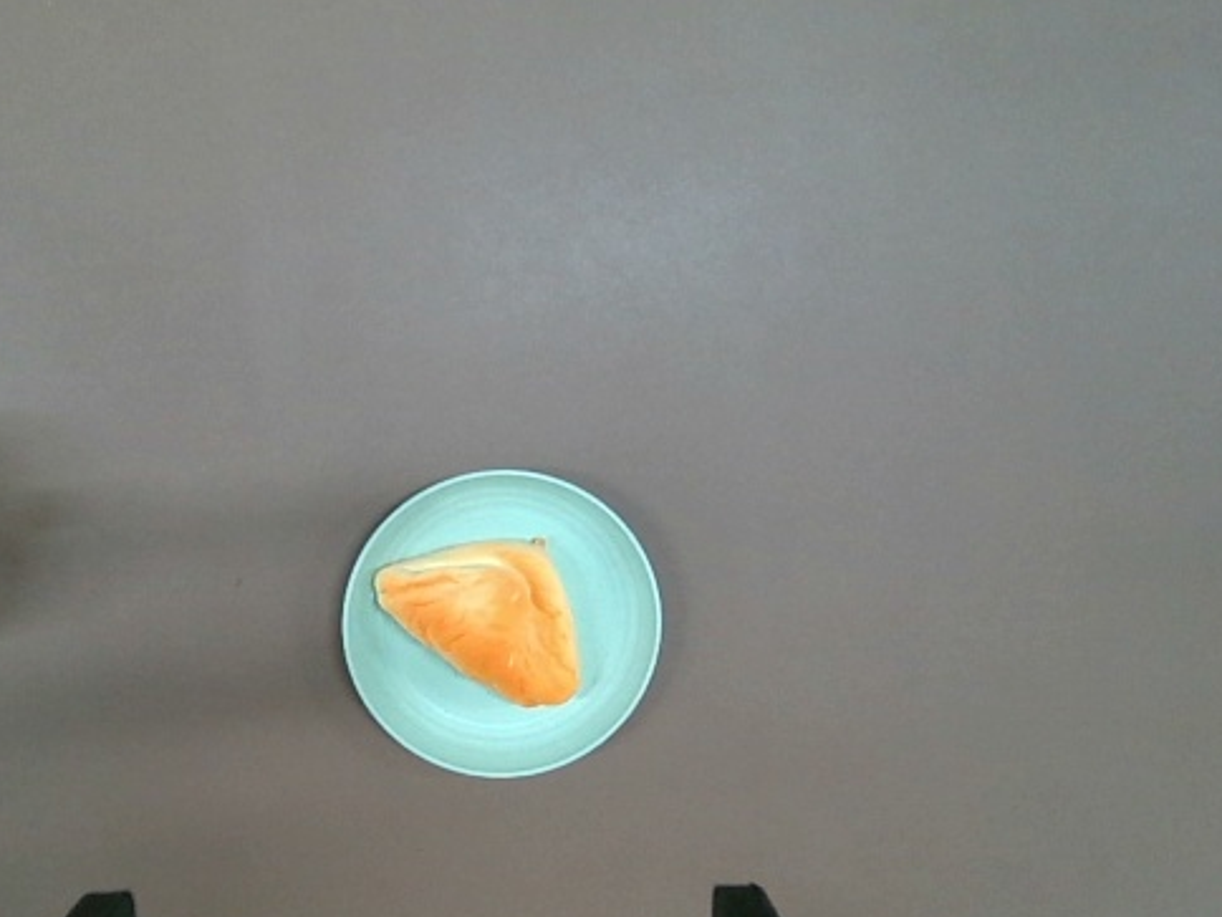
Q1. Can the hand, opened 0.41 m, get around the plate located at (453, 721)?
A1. Yes

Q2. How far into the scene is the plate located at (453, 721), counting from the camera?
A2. 63.0 cm

